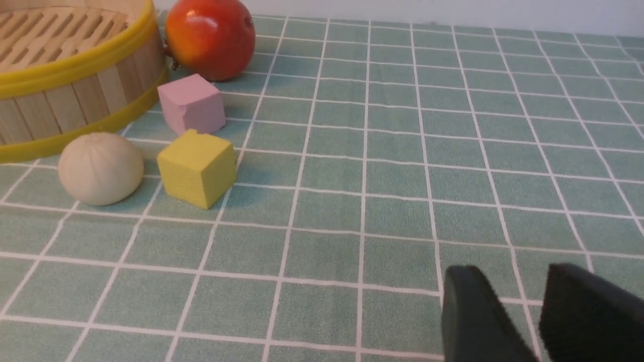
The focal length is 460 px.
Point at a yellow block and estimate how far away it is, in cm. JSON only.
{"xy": [195, 161], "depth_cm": 29.2}
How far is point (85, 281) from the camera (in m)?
0.264
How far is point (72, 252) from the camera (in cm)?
27.9
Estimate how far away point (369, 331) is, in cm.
25.0
